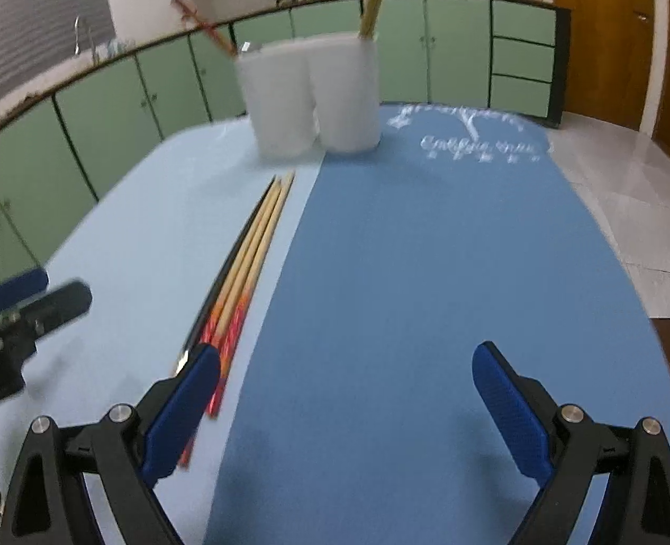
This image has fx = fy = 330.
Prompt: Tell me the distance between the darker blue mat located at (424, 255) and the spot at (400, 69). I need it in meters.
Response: ~1.856 m

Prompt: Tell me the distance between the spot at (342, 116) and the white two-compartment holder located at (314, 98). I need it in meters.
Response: ~0.036 m

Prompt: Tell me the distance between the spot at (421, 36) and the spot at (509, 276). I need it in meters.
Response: ~1.833 m

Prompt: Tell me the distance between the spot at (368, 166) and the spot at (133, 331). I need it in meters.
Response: ~0.249 m

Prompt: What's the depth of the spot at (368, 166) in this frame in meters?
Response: Its depth is about 0.299 m.

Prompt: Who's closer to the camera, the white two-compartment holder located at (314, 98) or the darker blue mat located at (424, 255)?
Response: Looks like the darker blue mat.

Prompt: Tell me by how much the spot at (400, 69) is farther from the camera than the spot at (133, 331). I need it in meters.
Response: Just about 1.412 m.

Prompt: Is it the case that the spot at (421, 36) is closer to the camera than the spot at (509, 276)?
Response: no

